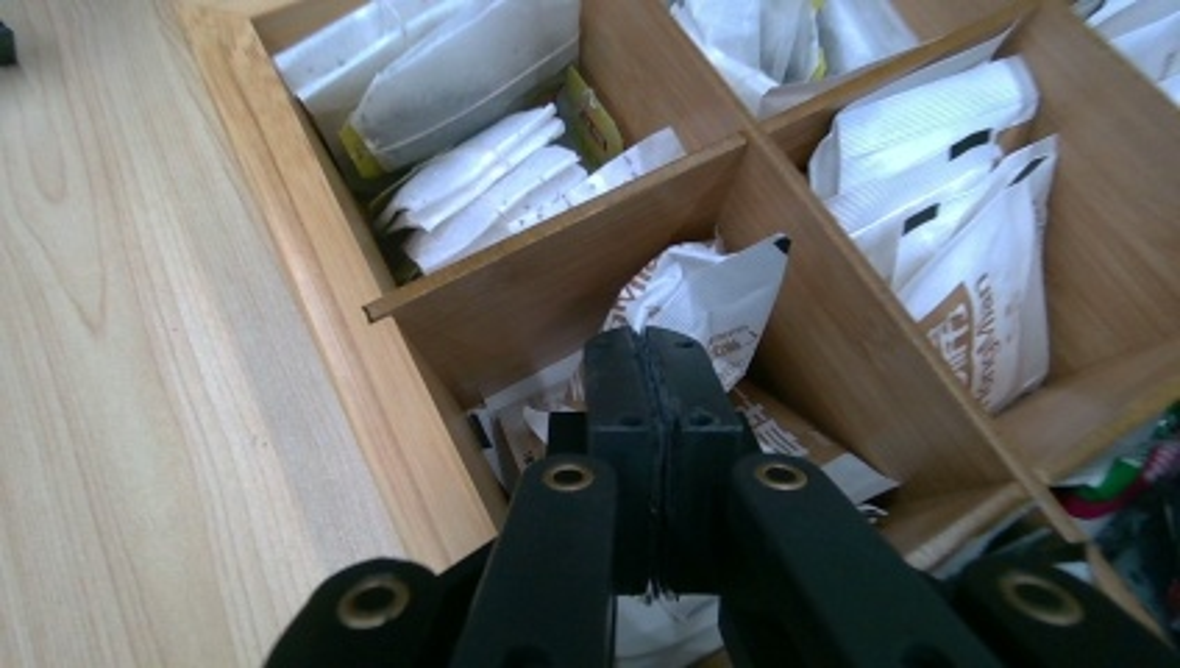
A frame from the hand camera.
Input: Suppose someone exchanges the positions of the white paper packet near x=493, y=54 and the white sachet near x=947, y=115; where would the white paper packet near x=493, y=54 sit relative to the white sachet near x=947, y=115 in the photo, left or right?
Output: right
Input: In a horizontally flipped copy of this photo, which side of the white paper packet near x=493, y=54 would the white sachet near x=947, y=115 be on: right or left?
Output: left
